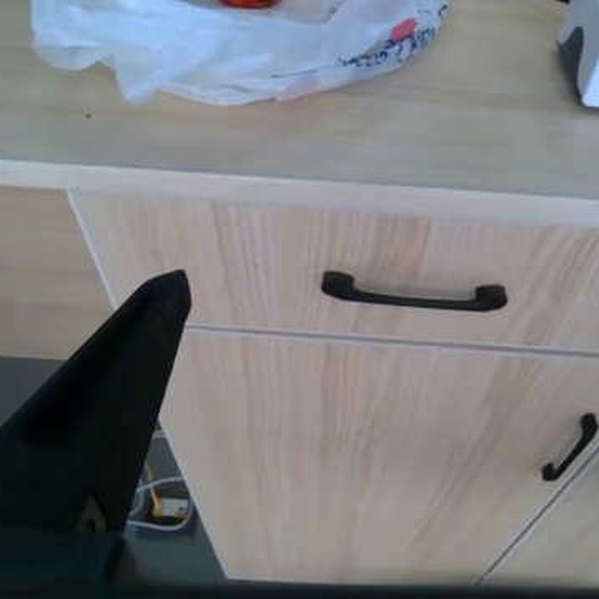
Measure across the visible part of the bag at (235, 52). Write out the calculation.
True span ≈ 26.2 cm
Endpoints: (37, 52), (416, 52)
Span in pixels = 416 - 37 = 379 px
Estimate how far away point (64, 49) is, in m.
0.33
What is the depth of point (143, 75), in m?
0.30
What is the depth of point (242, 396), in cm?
52.7
